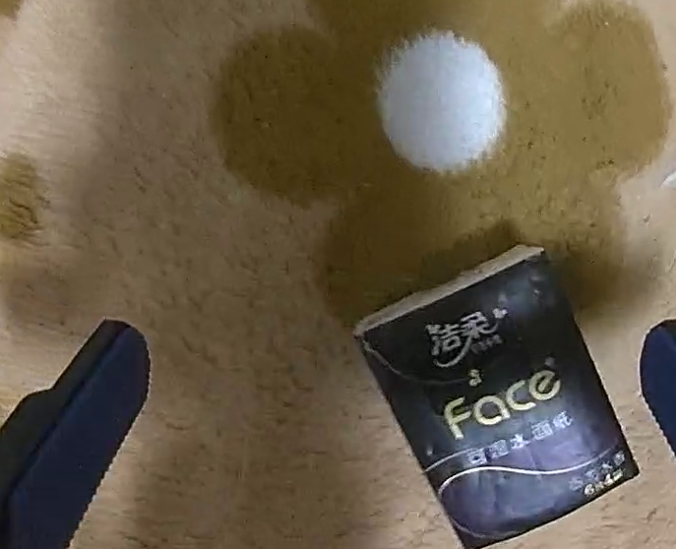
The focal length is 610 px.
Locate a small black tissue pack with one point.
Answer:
(495, 397)

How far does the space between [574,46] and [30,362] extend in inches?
6.78

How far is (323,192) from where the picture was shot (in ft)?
0.478

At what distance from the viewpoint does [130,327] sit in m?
0.108

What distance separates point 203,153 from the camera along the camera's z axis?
0.477 feet

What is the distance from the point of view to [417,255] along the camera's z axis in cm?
14.8

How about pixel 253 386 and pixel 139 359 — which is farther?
pixel 253 386

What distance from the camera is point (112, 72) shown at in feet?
0.476

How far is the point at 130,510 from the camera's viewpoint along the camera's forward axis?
161mm

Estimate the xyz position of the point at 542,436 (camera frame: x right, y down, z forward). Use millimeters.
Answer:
(45, 39, 131)

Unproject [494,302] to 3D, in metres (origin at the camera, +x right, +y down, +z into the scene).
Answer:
(0.033, 0.007, 0.129)

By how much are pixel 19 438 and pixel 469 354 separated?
0.091m

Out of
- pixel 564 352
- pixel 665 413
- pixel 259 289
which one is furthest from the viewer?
pixel 259 289

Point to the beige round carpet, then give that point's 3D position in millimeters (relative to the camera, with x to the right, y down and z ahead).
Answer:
[170, 220], at (-42, -12, 148)

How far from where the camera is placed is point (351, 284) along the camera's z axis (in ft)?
0.489

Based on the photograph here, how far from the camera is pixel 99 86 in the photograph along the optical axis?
0.146m

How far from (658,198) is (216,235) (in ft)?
0.379

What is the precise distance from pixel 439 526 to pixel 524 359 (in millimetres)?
63

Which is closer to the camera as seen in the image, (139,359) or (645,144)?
(139,359)
